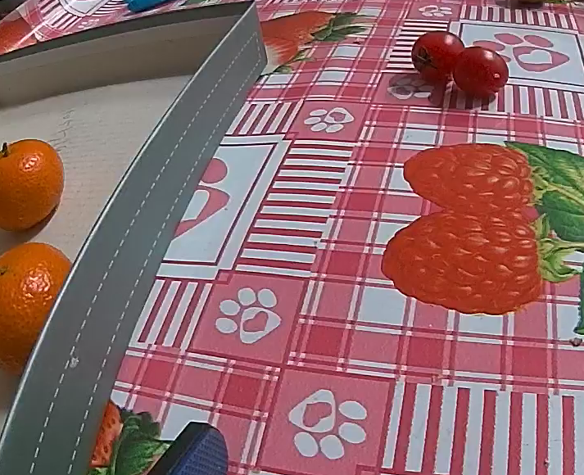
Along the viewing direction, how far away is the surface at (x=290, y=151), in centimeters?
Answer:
19.3 cm.
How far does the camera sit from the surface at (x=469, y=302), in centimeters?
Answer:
13.1 cm.
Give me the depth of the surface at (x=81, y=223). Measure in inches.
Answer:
7.4 in.
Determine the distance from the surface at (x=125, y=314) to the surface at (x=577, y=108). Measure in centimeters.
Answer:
18.9 cm.
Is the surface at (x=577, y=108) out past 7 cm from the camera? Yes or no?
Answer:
Yes.
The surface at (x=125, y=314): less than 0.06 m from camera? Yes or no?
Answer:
No.
